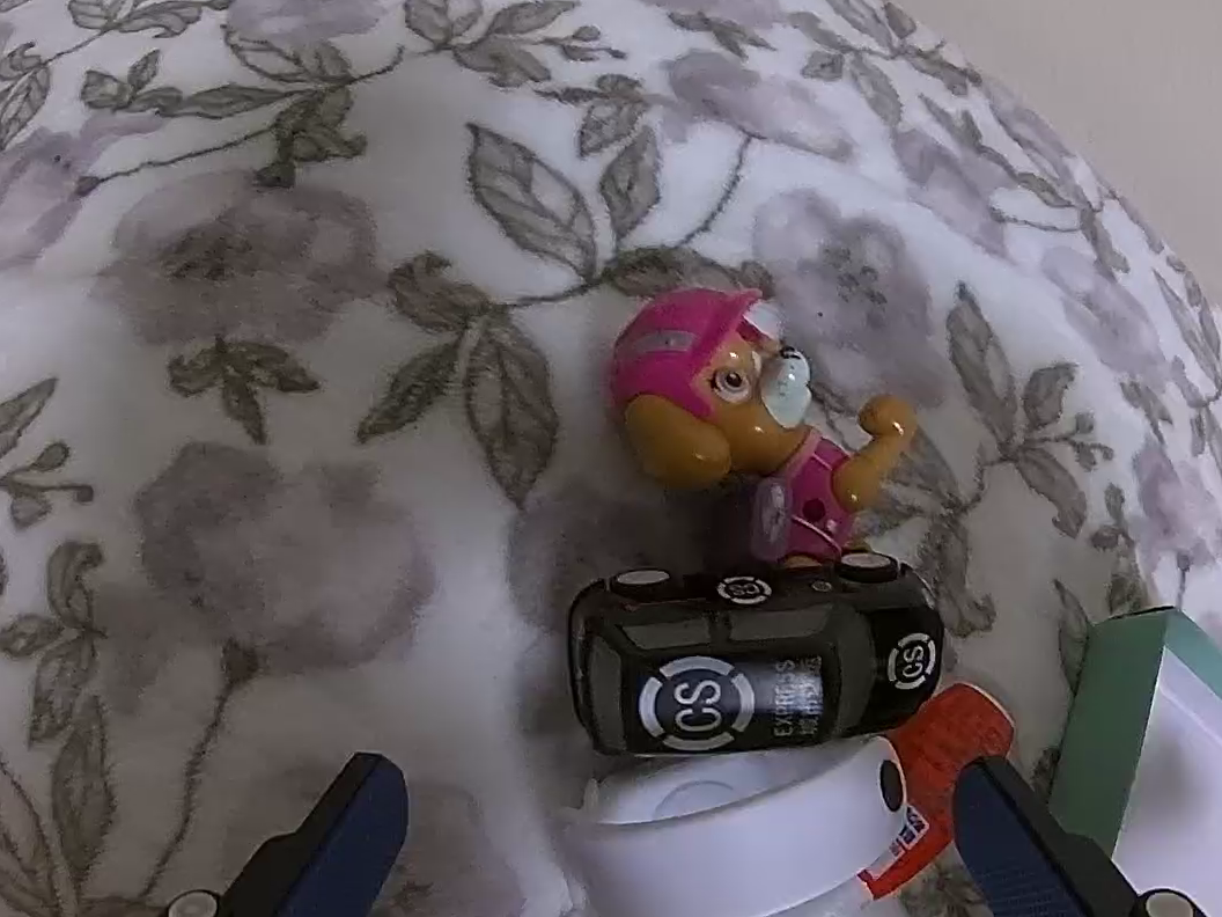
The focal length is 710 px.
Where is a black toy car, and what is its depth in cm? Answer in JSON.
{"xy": [755, 680], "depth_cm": 11.7}
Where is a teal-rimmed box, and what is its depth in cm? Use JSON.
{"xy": [1119, 697], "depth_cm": 16.7}
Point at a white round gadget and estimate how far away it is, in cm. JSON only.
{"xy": [726, 853], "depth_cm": 10.1}
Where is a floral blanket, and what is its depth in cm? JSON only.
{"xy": [216, 373], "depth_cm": 12.9}
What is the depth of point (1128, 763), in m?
0.151
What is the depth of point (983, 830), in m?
0.101
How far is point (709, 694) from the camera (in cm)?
11.6
